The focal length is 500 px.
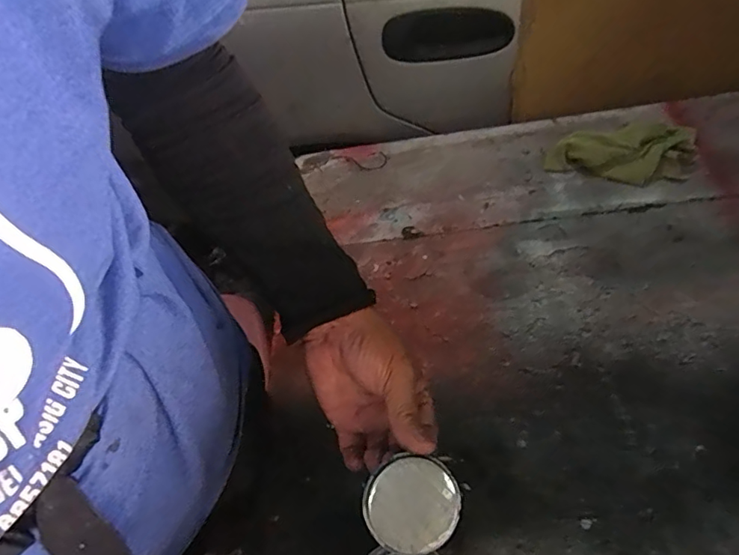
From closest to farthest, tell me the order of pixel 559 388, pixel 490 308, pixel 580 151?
pixel 559 388 → pixel 490 308 → pixel 580 151

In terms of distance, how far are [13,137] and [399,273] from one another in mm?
474

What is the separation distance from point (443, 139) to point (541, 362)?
0.391m

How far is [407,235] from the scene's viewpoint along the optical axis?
63.9cm

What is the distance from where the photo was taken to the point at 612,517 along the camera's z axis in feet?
1.348

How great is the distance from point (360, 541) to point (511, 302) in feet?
0.961

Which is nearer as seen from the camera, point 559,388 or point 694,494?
point 694,494

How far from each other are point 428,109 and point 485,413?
20.29 inches

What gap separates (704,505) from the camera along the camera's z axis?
1.331ft

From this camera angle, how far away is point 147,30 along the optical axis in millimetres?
262

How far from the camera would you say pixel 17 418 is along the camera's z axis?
204 mm

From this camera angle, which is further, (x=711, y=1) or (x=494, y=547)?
(x=711, y=1)

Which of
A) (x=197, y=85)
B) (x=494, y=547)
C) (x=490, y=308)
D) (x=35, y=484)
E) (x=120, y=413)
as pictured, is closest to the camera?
(x=35, y=484)

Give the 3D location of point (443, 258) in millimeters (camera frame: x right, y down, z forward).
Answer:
(93, -22, 609)

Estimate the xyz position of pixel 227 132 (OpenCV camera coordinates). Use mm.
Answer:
(-96, -98, 347)

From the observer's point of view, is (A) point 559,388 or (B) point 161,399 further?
(A) point 559,388

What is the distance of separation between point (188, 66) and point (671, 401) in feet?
1.643

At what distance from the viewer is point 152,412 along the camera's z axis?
0.305 m

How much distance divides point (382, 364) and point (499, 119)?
0.580 m

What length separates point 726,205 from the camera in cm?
58.6

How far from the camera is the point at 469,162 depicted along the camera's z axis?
712mm

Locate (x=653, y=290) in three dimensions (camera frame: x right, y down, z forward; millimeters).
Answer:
(317, 15, 540)

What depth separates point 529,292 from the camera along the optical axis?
563mm
